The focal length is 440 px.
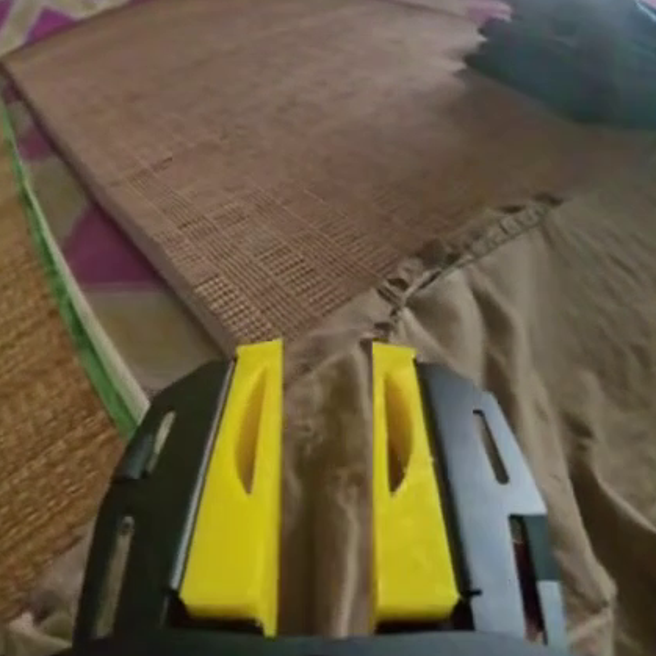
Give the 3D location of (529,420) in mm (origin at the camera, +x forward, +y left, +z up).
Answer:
(275, -137, -62)

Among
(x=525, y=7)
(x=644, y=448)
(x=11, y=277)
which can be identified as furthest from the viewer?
(x=525, y=7)

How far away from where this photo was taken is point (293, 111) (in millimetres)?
587

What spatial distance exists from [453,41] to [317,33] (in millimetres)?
295

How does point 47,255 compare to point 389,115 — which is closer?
point 47,255

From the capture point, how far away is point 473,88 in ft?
2.123

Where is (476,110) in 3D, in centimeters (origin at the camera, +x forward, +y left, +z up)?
(59.6, -22.2, 32.9)

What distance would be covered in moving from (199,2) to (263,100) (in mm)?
899

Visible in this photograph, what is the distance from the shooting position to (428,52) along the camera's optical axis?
76.0 cm

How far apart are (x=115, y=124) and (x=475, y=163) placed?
0.529m

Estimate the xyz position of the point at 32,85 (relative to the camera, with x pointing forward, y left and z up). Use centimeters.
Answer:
(78.4, 67.5, 55.8)

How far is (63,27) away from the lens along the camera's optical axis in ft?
3.831

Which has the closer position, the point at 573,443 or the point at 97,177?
the point at 573,443

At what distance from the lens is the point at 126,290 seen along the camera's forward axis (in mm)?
386

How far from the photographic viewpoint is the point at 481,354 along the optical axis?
1.023 feet

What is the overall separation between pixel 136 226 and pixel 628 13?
2.452 ft

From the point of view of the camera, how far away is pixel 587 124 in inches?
22.83

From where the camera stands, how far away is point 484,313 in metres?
0.337

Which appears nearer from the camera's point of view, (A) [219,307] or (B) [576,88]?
(A) [219,307]

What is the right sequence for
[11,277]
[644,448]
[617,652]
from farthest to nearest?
[11,277] > [644,448] > [617,652]

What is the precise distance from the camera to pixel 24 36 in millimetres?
1139

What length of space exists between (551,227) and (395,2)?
104.3 cm

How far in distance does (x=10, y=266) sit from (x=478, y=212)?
1.642ft
